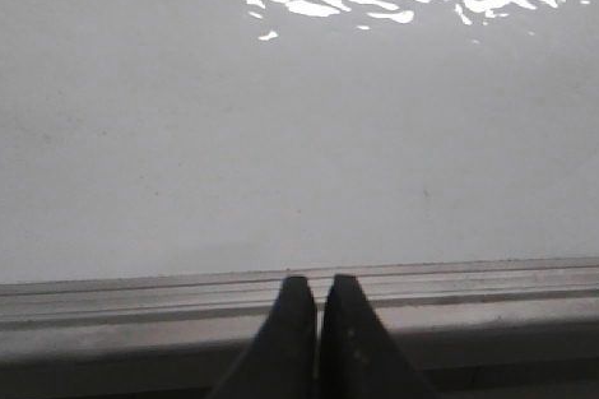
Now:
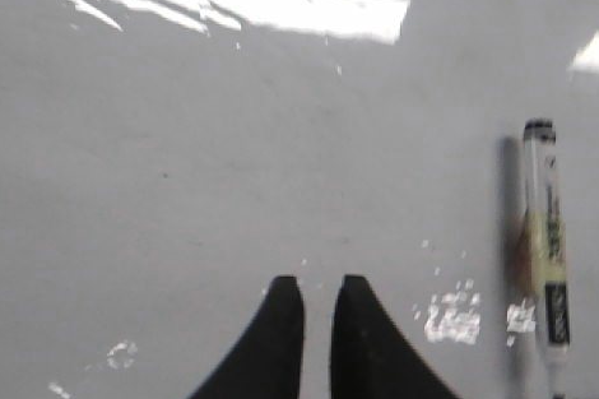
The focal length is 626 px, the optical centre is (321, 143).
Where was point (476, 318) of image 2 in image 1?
out of view
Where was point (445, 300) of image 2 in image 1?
out of view
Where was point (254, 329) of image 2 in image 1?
on the gripper
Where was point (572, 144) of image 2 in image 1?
out of view
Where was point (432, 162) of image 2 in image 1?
out of view
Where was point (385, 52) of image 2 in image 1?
out of view
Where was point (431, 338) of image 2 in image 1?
out of view
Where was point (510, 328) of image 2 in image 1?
out of view
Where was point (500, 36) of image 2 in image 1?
out of view
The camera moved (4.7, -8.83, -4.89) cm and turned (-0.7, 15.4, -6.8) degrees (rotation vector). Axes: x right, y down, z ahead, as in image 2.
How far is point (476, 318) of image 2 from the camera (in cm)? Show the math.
In image 1: out of view, so can't triangulate
Depth by eye: about 29.3 cm
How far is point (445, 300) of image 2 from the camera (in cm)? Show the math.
In image 1: out of view, so can't triangulate
Depth by eye: about 28.7 cm
